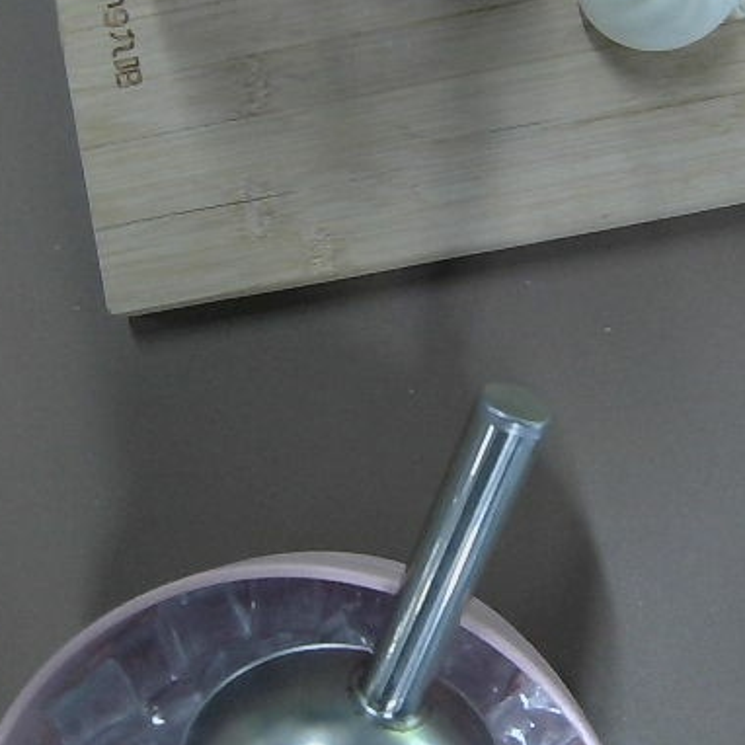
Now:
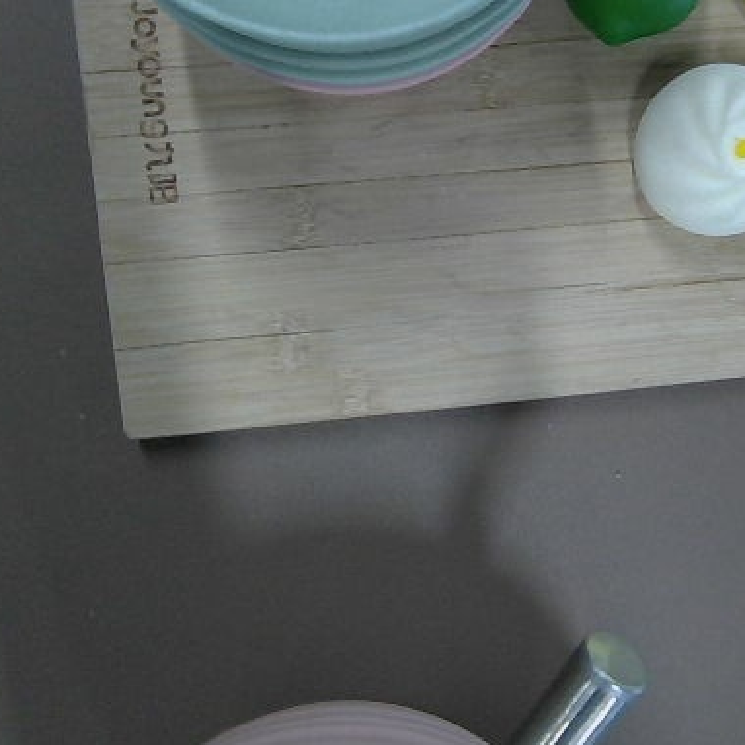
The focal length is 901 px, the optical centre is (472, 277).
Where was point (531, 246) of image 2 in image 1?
[482, 89]
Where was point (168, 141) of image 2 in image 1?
[130, 28]
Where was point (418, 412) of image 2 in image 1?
[393, 277]
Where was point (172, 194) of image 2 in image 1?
[136, 76]
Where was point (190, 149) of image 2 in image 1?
[149, 33]
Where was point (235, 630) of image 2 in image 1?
[232, 513]
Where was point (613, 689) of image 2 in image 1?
[514, 427]
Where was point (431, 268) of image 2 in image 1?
[385, 121]
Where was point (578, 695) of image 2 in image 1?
[479, 441]
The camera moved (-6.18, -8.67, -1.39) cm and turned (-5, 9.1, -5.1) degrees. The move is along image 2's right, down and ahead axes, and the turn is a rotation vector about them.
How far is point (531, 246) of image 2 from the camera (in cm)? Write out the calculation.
In image 1: (482, 89)
Lens distortion: small
Corrected for the turn = (482, 89) rotated by (5, -9.1, 5.1) degrees = (358, -2)
Disparity in y = -2 - 246 = -248 px
Pixels from centre = -2 - 277 = -279 px
Depth = (focal length · move down - pixels from centre · move ahead) / disparity = (901 · (-8.67) - (-279) · (-1.39)) / (-248) = (-7811.67 - 387.81) / (-248) = -8199.48 / (-248) = 33.1 cm
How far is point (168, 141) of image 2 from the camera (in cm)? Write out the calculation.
In image 1: (130, 28)
Lens distortion: small
Corrected for the turn = (130, 28) rotated by (5, -9.1, 5.1) degrees = (-29, -122)
Disparity in y = -122 - 141 = -263 px
Pixels from centre = -122 - 277 = -399 px
Depth = (focal length · move down - pixels from centre · move ahead) / disparity = (901 · (-8.67) - (-399) · (-1.39)) / (-263) = (-7811.67 - 554.61) / (-263) = -8366.28 / (-263) = 31.8 cm
